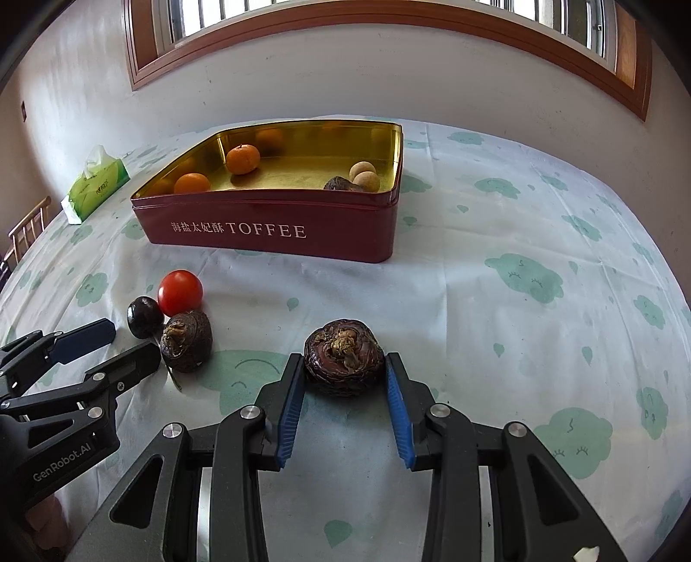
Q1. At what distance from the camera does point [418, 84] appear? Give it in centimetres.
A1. 42.7 cm

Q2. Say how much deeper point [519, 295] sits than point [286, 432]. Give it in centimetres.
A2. 7.7 cm

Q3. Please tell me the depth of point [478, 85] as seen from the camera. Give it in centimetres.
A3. 38.4 cm

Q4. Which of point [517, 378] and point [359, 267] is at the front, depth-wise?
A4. point [517, 378]

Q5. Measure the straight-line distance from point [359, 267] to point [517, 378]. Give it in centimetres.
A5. 11.9 cm

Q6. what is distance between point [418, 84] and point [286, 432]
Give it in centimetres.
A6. 63.3 cm

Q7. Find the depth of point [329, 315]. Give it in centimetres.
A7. 14.9 cm

